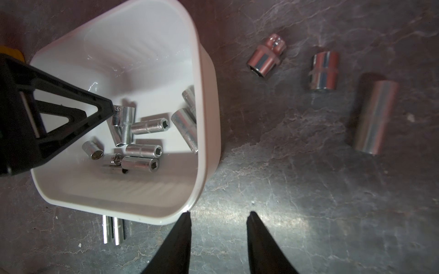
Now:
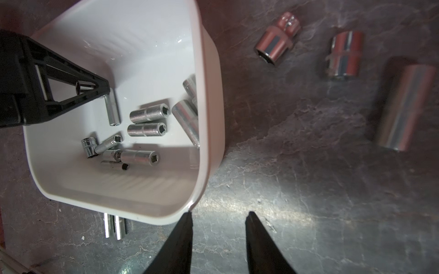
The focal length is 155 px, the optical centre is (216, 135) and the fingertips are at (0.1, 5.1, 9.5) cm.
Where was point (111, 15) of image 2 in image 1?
[116, 34]
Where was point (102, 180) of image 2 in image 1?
[102, 185]
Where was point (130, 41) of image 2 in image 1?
[133, 55]
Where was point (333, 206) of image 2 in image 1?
[319, 206]
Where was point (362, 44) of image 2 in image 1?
[338, 62]
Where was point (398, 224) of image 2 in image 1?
[376, 221]
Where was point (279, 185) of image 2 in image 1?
[271, 187]
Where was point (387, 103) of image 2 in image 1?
[362, 113]
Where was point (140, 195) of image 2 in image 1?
[140, 198]
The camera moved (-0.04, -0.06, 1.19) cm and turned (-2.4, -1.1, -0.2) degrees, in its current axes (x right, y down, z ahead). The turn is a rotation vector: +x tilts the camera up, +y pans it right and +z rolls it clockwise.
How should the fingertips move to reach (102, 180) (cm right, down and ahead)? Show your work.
Same point in image 1: (102, 185)
Lens distortion: small
With the camera's turn undone = (102, 185) rotated by (2.4, 1.1, 0.2) degrees = (108, 177)
Disparity in x = 108 − 102 = 6 px, too small to triangulate
Depth by eye ≈ 19.4 cm
Right of the camera ≈ -14.4 cm
Down from the camera ≈ 5.3 cm
Offset = (right, down, depth) − fingertips = (-14.4, 5.3, 19.4) − (0.1, 5.1, 9.5) = (-14.5, 0.2, 9.9) cm
Between the fingers? no
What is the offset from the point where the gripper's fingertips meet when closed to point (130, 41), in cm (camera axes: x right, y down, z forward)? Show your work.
Same point in image 1: (133, 55)
Lens distortion: small
With the camera's turn undone = (133, 55) rotated by (2.4, 1.1, 0.2) degrees = (135, 47)
Disparity in y = 47 − 41 = 6 px, too small to triangulate
Depth by eye ≈ 16.8 cm
Right of the camera ≈ -9.4 cm
Down from the camera ≈ -9.5 cm
Offset = (right, down, depth) − fingertips = (-9.4, -9.5, 16.8) − (0.1, 5.1, 9.5) = (-9.5, -14.6, 7.3) cm
Between the fingers? no
